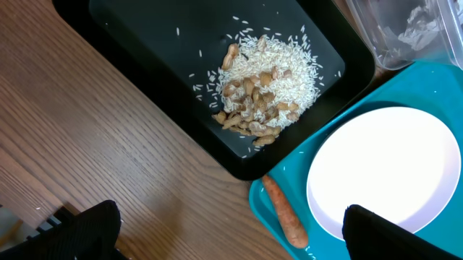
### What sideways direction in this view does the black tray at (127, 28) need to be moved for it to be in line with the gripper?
right

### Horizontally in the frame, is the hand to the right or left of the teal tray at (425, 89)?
left

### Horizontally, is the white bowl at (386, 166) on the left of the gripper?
nope

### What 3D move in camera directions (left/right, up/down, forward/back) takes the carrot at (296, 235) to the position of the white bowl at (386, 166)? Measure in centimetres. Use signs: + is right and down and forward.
[+11.6, -8.6, +0.2]

